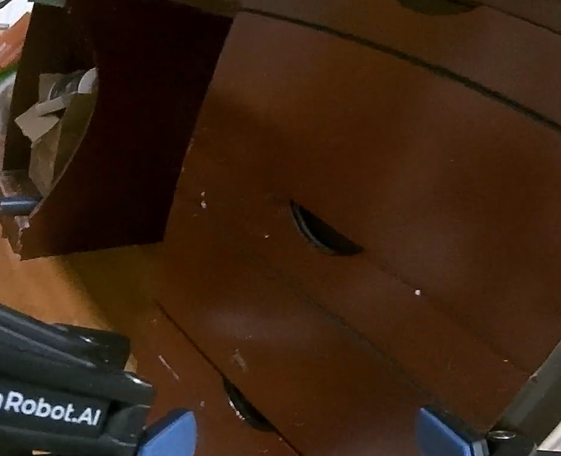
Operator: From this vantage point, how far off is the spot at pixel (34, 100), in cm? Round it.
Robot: 102
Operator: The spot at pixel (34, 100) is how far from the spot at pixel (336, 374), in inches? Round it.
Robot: 43
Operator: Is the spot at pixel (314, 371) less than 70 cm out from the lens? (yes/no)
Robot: Yes
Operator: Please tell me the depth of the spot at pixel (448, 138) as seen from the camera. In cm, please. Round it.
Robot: 26
